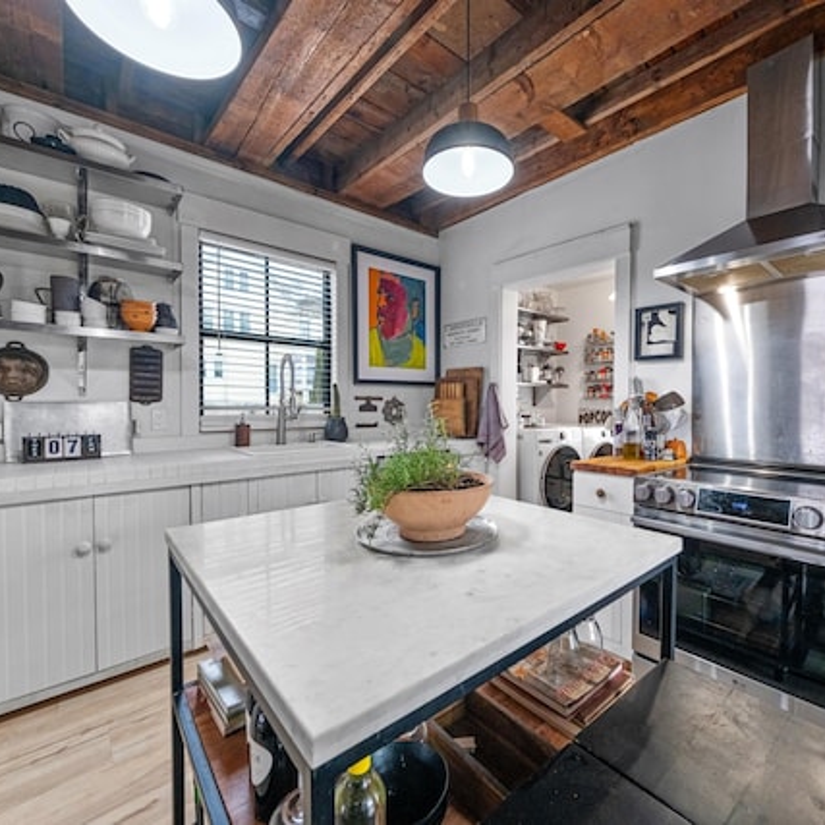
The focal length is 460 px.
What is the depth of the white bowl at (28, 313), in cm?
205.1
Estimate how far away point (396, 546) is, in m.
1.015
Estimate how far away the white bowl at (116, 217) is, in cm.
223.8
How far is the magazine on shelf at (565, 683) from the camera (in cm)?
115.8
